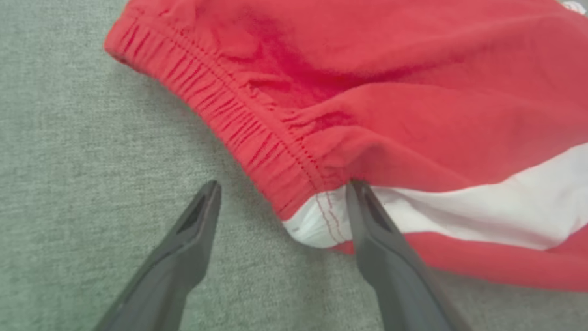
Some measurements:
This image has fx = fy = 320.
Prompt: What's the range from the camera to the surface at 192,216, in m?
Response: 0.089

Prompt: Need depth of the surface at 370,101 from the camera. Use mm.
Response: 125

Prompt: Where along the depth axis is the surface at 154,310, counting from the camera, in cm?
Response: 6.3

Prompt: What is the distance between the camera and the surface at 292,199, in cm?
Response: 10.4

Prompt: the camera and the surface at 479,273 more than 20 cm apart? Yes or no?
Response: No

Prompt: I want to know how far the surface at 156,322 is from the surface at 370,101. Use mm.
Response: 103

